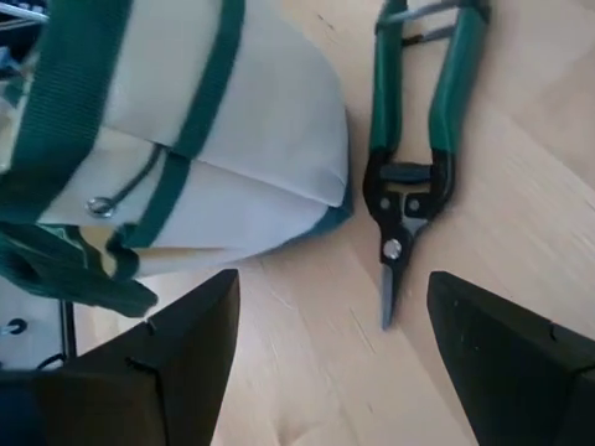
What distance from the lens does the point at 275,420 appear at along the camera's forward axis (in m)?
0.218

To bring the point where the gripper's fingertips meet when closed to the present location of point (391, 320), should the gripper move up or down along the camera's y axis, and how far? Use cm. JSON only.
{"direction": "down", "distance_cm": 2.7}

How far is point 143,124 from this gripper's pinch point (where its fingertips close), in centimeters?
7.3

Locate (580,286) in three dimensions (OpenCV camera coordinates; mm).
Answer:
(99, 22, 138)

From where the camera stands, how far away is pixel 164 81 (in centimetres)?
11.6

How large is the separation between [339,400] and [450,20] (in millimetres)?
194

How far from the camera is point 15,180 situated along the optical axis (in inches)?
4.19

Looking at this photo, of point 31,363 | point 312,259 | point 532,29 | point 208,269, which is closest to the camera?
point 532,29

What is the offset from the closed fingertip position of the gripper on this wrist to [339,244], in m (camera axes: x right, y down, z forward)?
(0.011, -0.006, 0.104)

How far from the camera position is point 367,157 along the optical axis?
20.3 cm

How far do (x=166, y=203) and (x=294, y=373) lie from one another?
12.7cm

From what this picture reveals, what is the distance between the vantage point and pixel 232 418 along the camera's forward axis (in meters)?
0.241

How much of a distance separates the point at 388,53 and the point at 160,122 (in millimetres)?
136

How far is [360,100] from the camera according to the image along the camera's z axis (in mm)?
225

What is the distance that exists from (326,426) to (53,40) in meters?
0.190

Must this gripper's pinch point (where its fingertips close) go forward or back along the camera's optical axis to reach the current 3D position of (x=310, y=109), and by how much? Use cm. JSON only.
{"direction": "forward", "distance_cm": 5.3}

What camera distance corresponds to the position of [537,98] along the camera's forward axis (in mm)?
161

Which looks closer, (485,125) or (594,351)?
(594,351)

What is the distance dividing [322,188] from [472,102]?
0.078m

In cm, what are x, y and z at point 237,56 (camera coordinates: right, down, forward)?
(-1.9, -5.4, 12.9)

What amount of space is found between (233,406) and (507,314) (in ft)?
0.670

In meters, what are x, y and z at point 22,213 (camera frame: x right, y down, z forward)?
(-0.077, -0.003, 0.112)

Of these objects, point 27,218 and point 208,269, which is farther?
point 208,269

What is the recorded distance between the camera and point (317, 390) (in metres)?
0.204

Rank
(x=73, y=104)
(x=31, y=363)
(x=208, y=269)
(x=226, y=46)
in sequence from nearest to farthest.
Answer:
1. (x=73, y=104)
2. (x=226, y=46)
3. (x=208, y=269)
4. (x=31, y=363)

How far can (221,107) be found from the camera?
129 mm

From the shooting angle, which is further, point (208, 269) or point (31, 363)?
point (31, 363)
